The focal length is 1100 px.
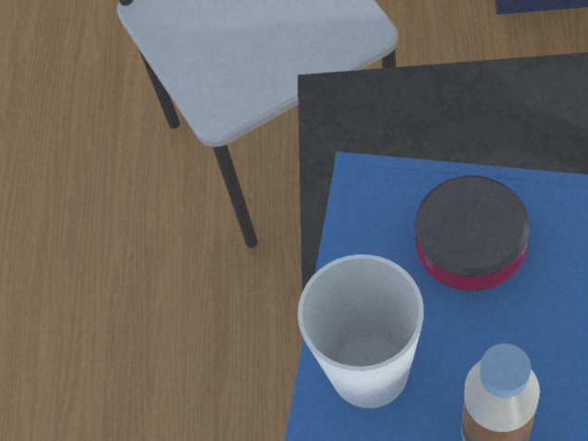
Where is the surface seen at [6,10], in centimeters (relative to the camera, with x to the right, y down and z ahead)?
(-74.1, -54.2, 284.5)

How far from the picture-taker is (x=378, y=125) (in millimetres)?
1641

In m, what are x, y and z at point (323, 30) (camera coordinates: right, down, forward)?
(0.058, -0.368, 2.126)

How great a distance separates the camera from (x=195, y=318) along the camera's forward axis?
237.9 cm

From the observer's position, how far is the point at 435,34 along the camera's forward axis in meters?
2.657

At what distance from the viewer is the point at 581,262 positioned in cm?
82.9

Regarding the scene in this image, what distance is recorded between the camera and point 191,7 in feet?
7.185

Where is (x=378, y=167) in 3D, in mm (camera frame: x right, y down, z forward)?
(69, -43, 888)

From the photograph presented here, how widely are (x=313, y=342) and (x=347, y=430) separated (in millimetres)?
92

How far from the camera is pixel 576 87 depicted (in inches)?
64.27

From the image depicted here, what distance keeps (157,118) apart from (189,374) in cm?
65.8

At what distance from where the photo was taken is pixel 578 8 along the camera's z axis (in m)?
2.645

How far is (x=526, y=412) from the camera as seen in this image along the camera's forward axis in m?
0.680

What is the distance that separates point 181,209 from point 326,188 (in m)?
0.959

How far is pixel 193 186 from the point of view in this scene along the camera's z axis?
8.318ft
